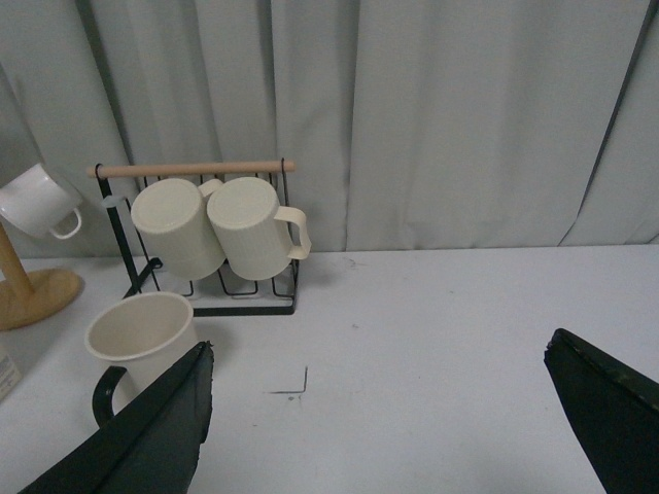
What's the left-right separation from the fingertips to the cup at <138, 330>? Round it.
Left 8 inches.
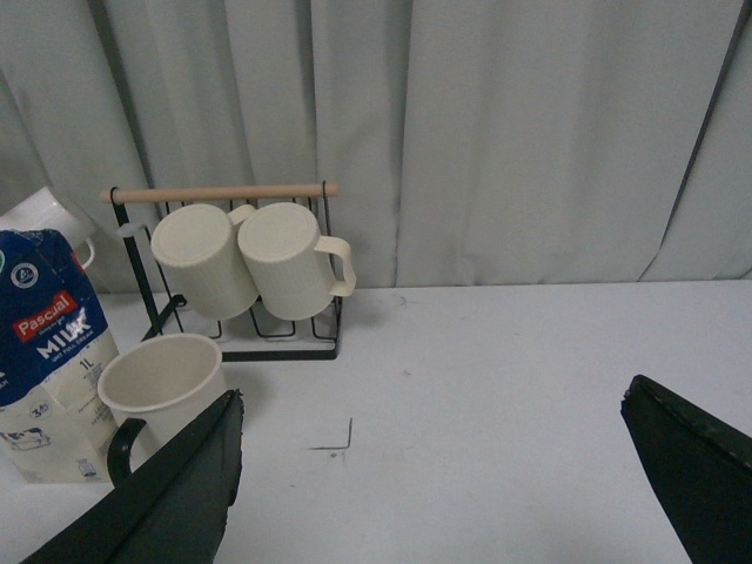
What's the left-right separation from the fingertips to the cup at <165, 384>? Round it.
Left 8 inches.
